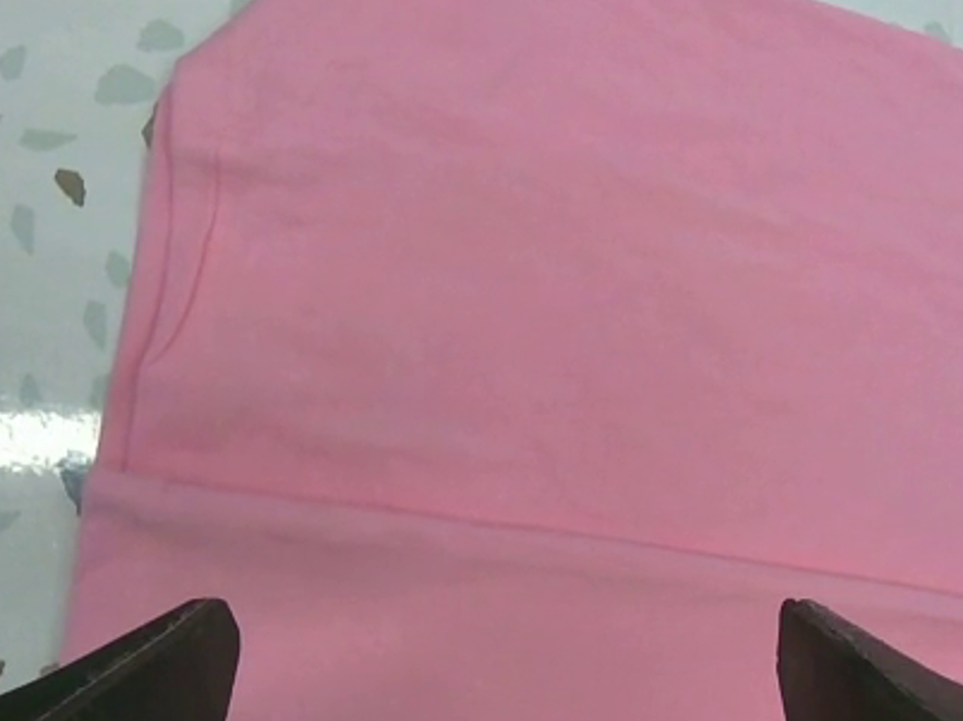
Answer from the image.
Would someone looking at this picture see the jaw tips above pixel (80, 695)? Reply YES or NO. YES
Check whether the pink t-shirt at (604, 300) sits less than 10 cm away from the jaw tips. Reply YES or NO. NO
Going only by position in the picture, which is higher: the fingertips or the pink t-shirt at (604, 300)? the pink t-shirt at (604, 300)
